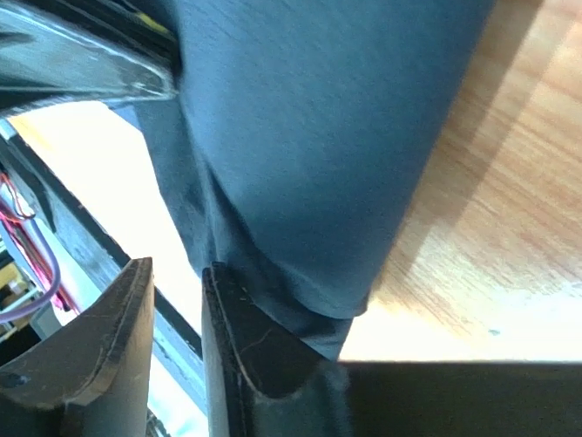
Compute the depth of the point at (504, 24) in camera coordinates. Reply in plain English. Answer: The point at (504, 24) is at a depth of 7.8 centimeters.
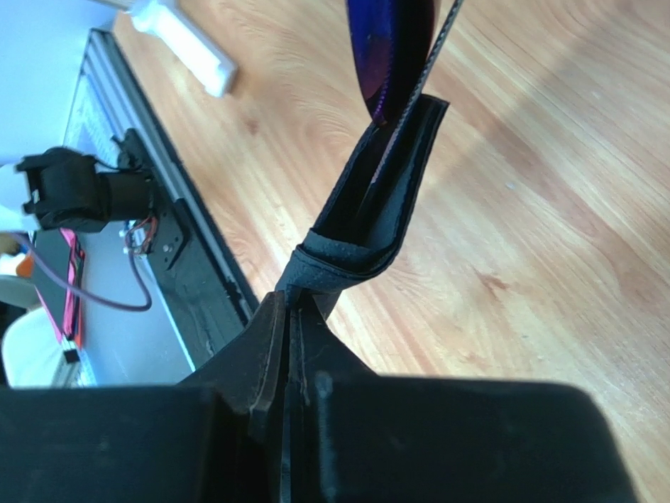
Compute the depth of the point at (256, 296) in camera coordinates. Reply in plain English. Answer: The point at (256, 296) is at a depth of 46.1 centimeters.
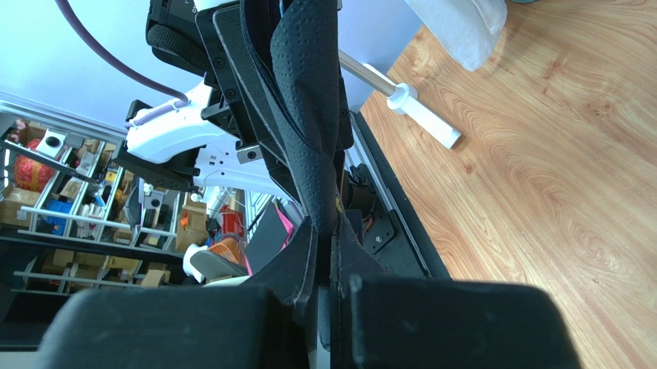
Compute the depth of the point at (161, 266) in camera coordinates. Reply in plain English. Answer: The point at (161, 266) is at a depth of 435.5 centimeters.
